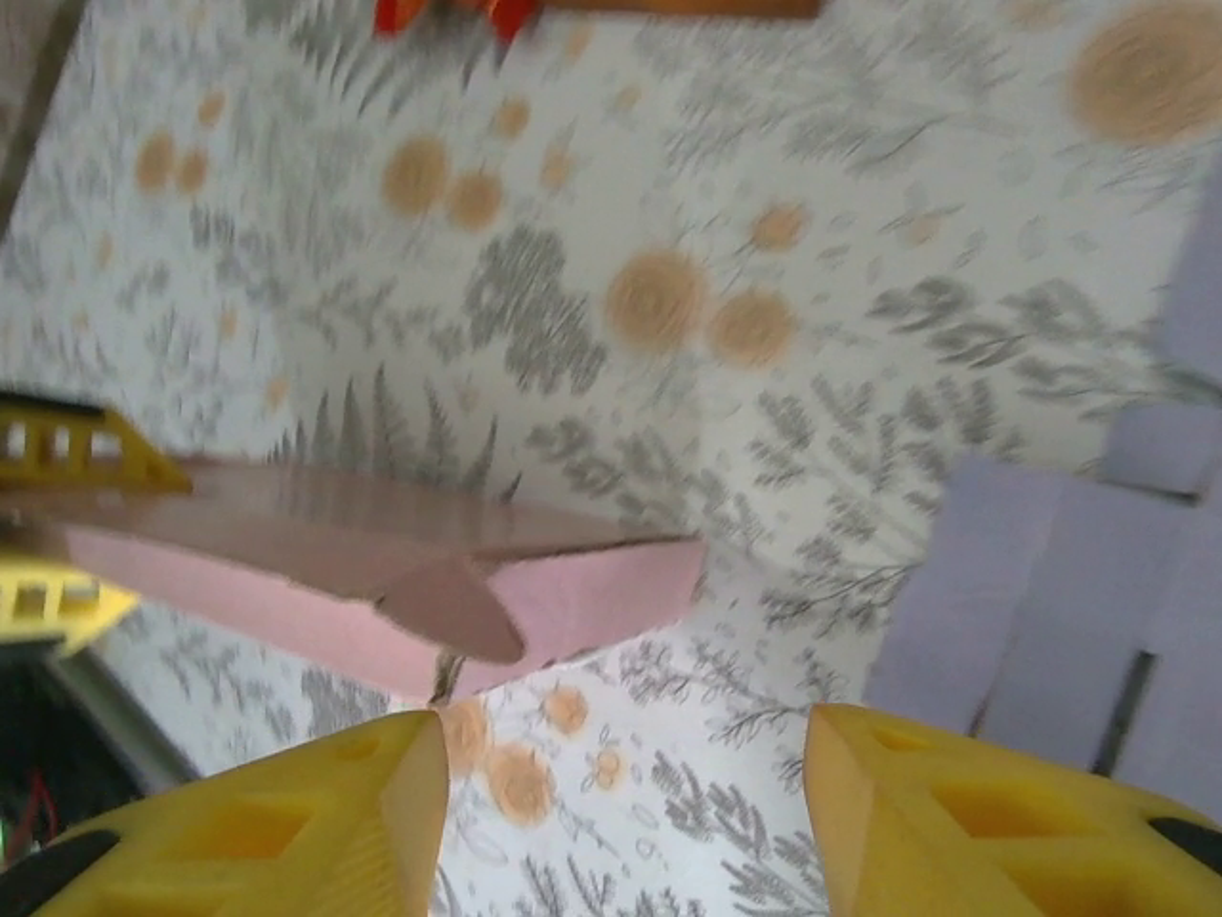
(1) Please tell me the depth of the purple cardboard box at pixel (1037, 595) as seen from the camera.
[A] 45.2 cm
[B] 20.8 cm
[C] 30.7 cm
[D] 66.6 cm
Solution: [B]
